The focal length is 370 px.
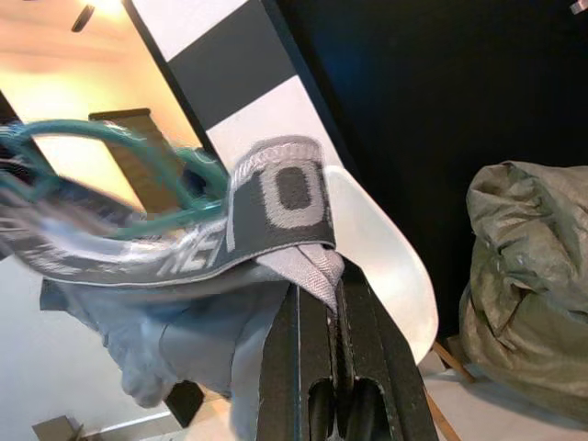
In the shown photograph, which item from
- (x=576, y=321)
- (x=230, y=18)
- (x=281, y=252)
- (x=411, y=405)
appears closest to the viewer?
(x=411, y=405)

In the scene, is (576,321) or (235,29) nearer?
(576,321)

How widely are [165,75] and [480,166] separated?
3.120 ft

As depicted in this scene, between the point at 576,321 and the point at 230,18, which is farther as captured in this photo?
the point at 230,18

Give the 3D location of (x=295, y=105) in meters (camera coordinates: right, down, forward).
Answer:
(0.008, -0.305, 1.039)

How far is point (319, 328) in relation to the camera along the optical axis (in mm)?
75

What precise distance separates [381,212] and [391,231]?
56mm

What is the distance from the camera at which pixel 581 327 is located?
29.35 inches

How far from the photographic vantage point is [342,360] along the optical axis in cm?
7.3

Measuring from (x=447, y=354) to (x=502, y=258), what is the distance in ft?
1.326

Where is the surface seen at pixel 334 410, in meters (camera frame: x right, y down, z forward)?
(0.008, 0.038, 0.072)

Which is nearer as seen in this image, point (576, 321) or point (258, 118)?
point (576, 321)

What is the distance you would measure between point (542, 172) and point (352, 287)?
38.35 inches

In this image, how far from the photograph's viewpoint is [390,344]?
0.237 ft

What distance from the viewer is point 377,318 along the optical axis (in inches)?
3.04

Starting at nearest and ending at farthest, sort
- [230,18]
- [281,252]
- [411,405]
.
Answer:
[411,405] → [281,252] → [230,18]

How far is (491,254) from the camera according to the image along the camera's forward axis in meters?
0.922

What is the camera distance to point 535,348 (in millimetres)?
846

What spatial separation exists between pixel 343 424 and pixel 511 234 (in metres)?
0.914

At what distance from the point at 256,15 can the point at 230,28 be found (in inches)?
3.36

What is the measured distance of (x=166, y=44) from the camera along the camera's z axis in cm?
108.4

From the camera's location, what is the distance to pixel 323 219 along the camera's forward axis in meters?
0.100

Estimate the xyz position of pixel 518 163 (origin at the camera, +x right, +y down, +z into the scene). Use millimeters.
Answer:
(568, -125, 922)
